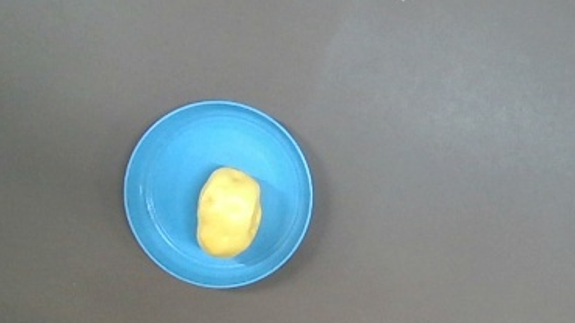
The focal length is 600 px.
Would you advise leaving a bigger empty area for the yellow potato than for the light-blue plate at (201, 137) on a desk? no
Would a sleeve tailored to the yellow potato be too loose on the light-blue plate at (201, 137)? no
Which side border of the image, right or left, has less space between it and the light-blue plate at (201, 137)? left
